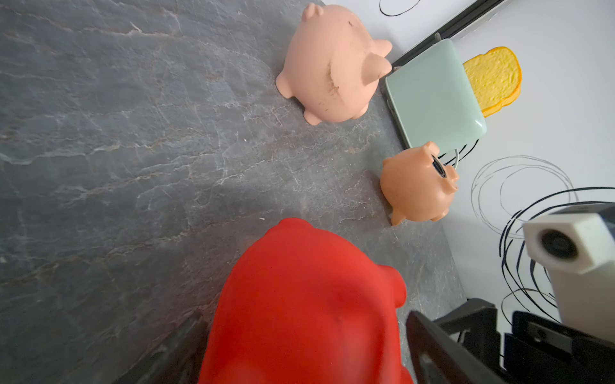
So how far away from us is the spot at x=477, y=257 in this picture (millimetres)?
I'd say 615 millimetres.
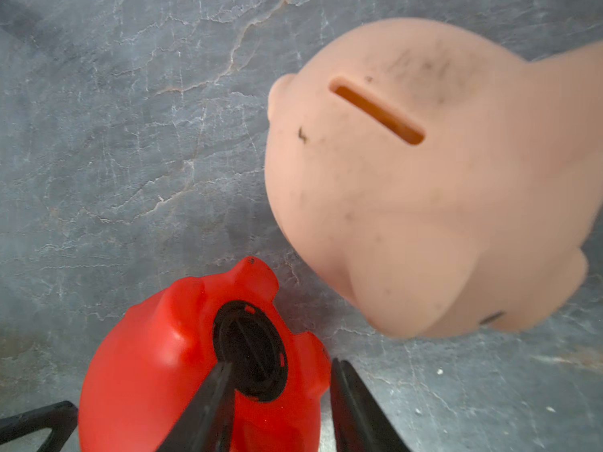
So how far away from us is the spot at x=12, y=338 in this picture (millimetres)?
I'd say 269 millimetres.
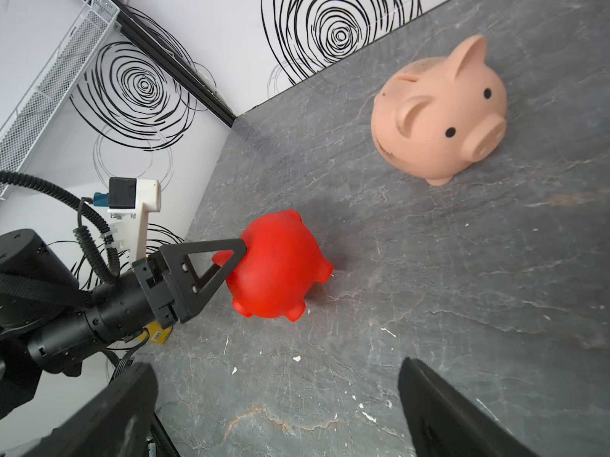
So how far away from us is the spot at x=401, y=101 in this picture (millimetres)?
I'd say 242 millimetres.
